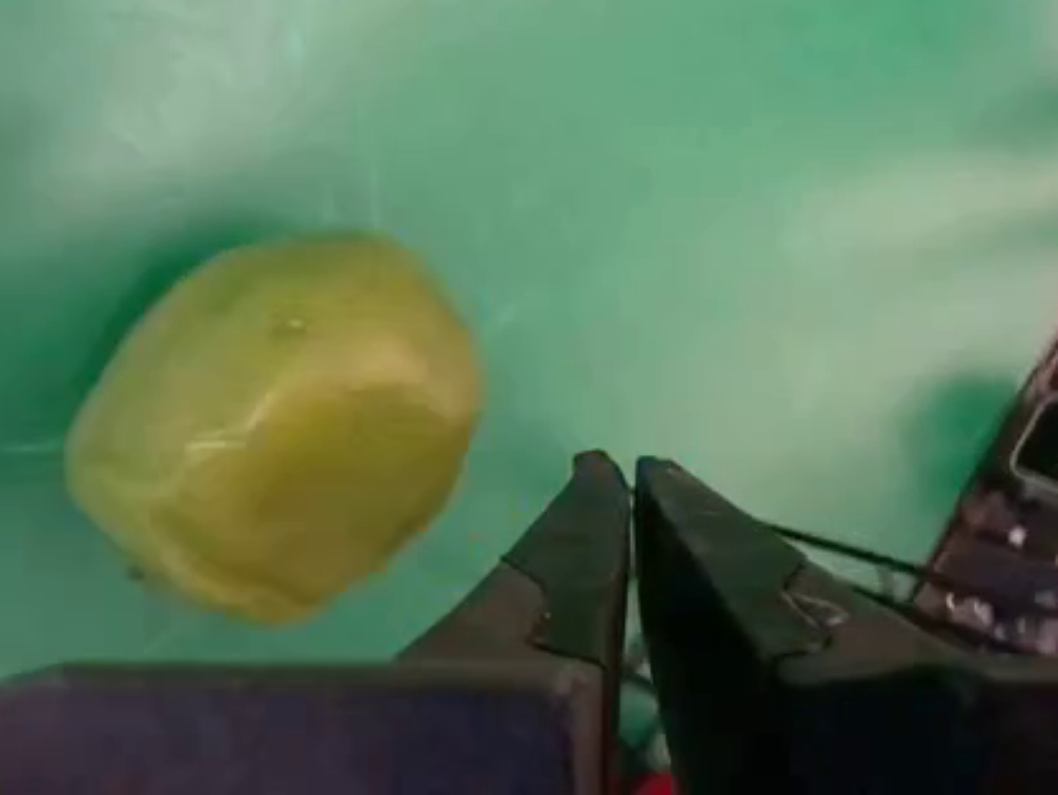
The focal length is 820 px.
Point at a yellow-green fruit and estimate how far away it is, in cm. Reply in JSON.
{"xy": [279, 421], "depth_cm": 9.5}
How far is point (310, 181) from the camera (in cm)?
12.7
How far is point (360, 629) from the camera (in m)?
0.156
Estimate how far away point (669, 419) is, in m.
0.198
